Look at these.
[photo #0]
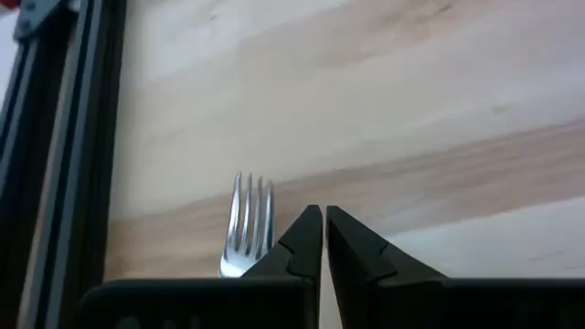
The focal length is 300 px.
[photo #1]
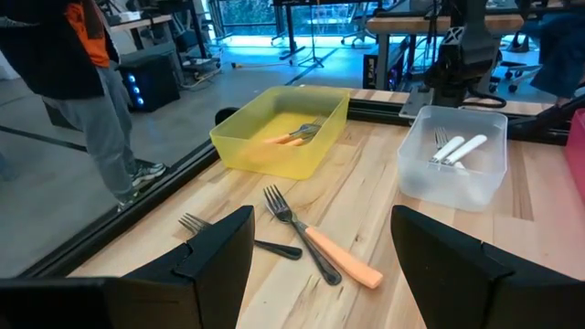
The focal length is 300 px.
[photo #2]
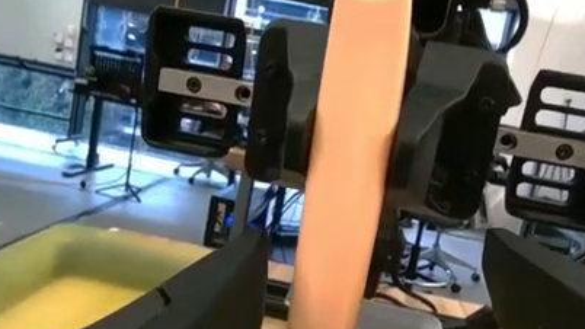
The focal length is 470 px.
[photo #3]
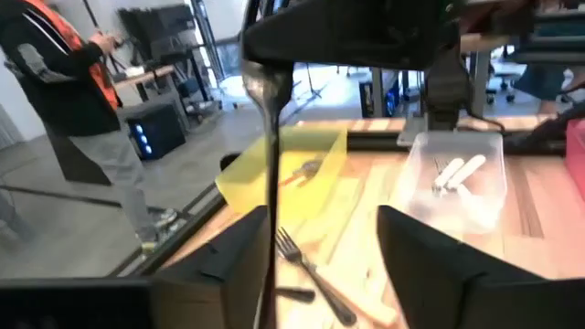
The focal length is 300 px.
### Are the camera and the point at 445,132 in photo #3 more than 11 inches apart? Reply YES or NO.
YES

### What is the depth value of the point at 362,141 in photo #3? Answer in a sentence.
Along the camera's viewing axis, the point at 362,141 in photo #3 is 25.9 inches out.

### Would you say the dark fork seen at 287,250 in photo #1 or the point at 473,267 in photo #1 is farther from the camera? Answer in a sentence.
Of the dark fork seen at 287,250 in photo #1 and the point at 473,267 in photo #1, the one farther from the camera is the dark fork seen at 287,250 in photo #1.

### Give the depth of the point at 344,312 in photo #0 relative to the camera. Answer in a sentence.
From the lens, the point at 344,312 in photo #0 is about 3.2 inches away.

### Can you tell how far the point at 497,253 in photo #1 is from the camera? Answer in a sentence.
As far as I can tell, the point at 497,253 in photo #1 is 2.7 inches from the camera.

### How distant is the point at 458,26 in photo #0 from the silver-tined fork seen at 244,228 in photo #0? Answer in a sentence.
Between the silver-tined fork seen at 244,228 in photo #0 and the point at 458,26 in photo #0, the distance is 5.7 inches.

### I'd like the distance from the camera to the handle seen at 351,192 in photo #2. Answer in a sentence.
From where the picture was taken, the handle seen at 351,192 in photo #2 is about 3.5 inches away.

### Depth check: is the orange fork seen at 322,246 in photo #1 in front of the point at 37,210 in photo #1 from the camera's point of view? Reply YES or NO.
YES

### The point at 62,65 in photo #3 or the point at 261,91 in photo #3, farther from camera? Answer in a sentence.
Of the point at 62,65 in photo #3 and the point at 261,91 in photo #3, the one farther from the camera is the point at 62,65 in photo #3.

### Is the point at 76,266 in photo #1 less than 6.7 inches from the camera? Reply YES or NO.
NO

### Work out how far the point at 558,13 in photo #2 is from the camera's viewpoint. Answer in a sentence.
The camera sees the point at 558,13 in photo #2 at a depth of 164.5 inches.

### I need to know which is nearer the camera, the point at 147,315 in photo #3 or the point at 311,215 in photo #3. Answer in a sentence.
Weighing the point at 147,315 in photo #3 against the point at 311,215 in photo #3 for camera distance, the nearer is the point at 147,315 in photo #3.

